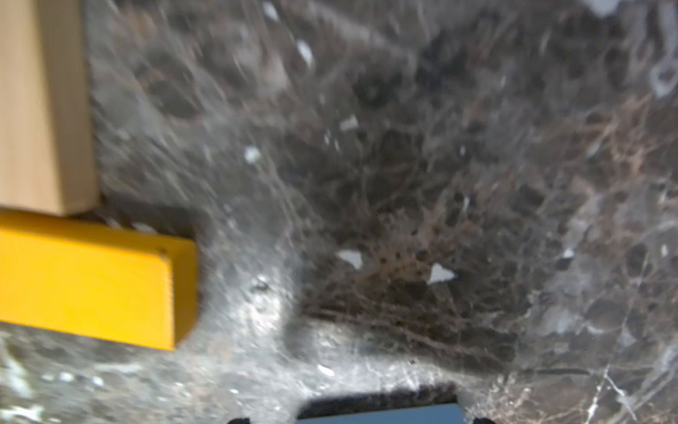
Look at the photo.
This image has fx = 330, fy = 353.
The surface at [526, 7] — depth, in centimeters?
8.4 cm

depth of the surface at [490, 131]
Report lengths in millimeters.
90 mm

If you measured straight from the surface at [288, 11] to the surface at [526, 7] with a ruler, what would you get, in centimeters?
6.0 cm

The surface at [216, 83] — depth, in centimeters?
9.5 cm

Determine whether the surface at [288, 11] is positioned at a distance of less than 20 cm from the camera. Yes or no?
yes

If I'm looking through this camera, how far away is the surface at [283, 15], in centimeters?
9.0 cm

